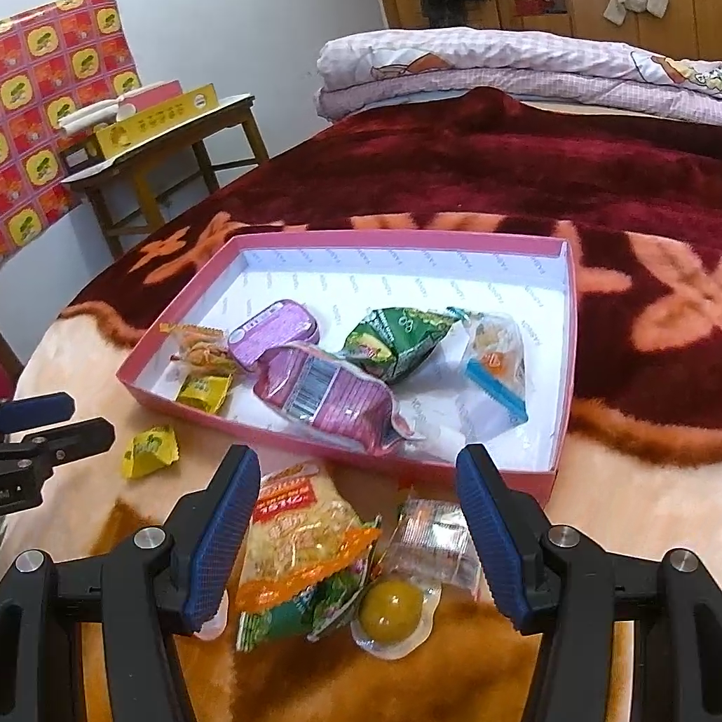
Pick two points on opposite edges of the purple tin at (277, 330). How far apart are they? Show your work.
Real span: about 6.3 cm
Endpoints: (227, 353), (313, 315)
Span in the image = sqrt((313 - 227)^2 + (353 - 315)^2) = 94 px
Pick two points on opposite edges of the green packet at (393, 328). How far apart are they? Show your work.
Real span: about 4.2 cm
Endpoints: (372, 309), (427, 358)
Span in the image = sqrt((427 - 372)^2 + (358 - 309)^2) = 74 px
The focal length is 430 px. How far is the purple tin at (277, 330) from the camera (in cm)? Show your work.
Distance = focal length * real span / span in the image = 430 * 6.3 / 94 = 28.8 cm
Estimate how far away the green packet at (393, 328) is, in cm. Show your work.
Distance = focal length * real span / span in the image = 430 * 4.2 / 74 = 24.4 cm
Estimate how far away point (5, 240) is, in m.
1.00
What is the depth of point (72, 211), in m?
1.20
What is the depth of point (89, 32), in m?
1.02
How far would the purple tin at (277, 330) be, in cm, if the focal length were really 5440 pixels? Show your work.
Distance = focal length * real span / span in the image = 5440 * 6.3 / 94 = 364.6 cm
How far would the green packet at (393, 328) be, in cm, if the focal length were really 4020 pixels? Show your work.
Distance = focal length * real span / span in the image = 4020 * 4.2 / 74 = 228.2 cm
